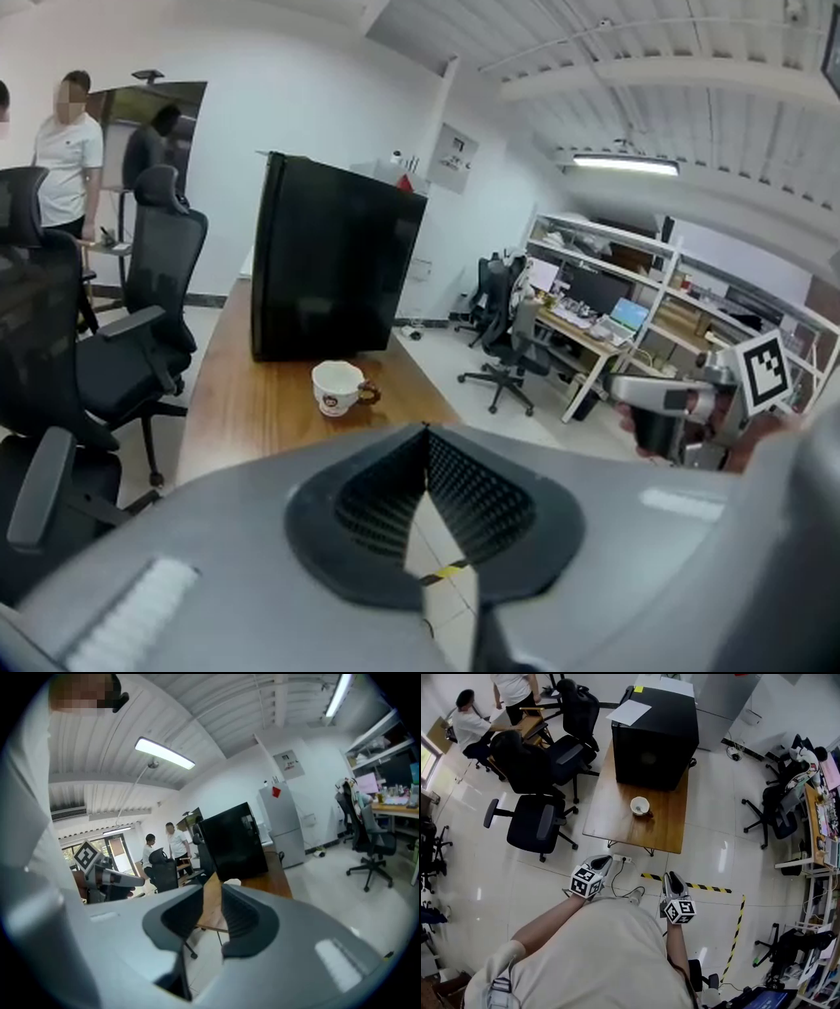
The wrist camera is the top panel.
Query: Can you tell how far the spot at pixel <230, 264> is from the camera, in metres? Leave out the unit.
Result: 1.71
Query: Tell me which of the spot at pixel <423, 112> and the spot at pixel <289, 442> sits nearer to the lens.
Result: spot at pixel <289, 442>
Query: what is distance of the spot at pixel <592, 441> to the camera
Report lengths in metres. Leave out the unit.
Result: 1.74
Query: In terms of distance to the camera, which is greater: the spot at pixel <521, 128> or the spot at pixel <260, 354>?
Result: spot at pixel <521, 128>
